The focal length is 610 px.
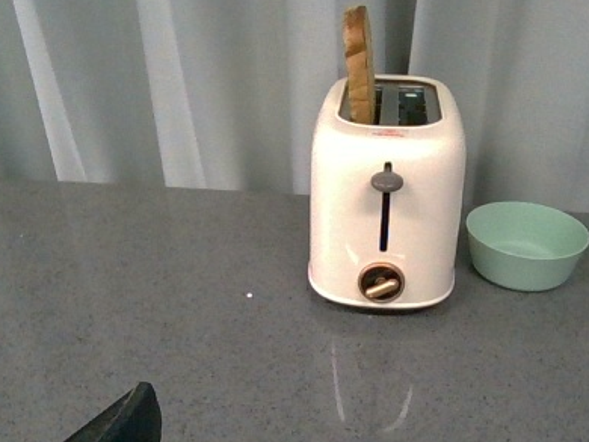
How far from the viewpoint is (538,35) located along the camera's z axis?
0.64m

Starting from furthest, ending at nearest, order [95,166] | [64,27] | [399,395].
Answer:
[95,166]
[64,27]
[399,395]

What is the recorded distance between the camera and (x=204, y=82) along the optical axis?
72.8 centimetres

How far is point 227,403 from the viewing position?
44.0cm

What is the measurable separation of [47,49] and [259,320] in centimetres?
42.3

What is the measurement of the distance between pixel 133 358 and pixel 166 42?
14.87 inches

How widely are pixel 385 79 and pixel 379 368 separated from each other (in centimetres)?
33.2

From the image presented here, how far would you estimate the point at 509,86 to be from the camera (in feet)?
2.24

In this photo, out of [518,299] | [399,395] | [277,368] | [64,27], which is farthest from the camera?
[64,27]

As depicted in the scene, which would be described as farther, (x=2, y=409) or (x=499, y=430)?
(x=2, y=409)

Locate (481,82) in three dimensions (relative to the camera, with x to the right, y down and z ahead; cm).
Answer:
(21.3, -15.8, 69.1)

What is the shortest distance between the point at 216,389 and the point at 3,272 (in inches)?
11.95

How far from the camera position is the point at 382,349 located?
49.4 cm

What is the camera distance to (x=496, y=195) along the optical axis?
0.75 metres

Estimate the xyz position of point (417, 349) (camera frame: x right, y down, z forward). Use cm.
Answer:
(10.3, 10.7, 49.2)

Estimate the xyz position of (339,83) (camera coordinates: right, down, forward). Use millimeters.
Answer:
(44, -132, 596)

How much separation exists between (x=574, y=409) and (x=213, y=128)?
51.9cm

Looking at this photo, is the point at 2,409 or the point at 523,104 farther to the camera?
the point at 523,104

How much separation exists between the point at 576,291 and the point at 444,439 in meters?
0.25

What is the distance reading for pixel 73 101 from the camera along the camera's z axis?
0.77 metres

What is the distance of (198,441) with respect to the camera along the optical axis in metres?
0.41

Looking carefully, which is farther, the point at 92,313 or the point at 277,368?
the point at 92,313

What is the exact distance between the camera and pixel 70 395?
0.46 m
